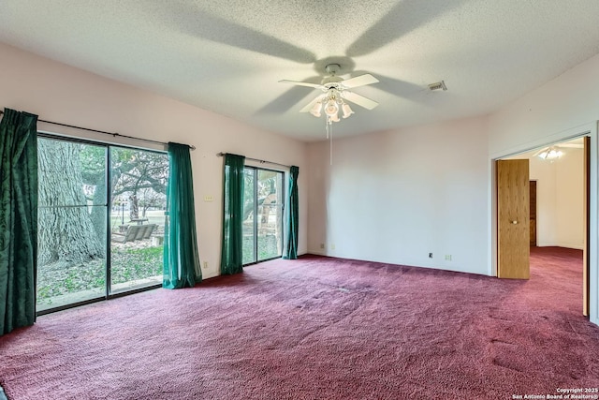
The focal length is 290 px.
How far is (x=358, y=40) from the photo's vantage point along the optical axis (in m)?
2.72

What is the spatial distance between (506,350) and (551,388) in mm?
496

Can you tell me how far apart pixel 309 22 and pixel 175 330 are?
3.18m

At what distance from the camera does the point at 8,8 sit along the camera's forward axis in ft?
7.65

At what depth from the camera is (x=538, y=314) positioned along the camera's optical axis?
331cm

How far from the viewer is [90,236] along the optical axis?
11.9 ft

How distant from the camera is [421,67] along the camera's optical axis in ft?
10.8

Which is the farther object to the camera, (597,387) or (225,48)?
(225,48)

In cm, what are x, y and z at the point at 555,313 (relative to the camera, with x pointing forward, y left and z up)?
(333, -297, -131)

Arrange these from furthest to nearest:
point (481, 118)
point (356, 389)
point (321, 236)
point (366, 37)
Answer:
point (321, 236) > point (481, 118) > point (366, 37) > point (356, 389)

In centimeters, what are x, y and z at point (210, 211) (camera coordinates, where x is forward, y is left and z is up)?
(499, 155, -20)

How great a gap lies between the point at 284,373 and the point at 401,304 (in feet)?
6.64

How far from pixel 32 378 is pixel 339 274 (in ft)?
13.6

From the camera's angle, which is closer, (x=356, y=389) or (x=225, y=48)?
(x=356, y=389)

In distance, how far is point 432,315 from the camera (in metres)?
3.30

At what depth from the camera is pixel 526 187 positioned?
486 cm

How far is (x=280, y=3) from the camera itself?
223cm

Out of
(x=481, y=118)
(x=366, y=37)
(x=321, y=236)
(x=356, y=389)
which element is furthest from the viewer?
(x=321, y=236)

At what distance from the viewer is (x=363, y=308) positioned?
3527 mm

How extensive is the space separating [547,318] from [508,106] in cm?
318

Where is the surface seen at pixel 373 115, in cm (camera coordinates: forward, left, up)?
(506, -131, 149)

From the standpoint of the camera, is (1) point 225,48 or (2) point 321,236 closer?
(1) point 225,48

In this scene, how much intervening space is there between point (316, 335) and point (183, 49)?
3160mm
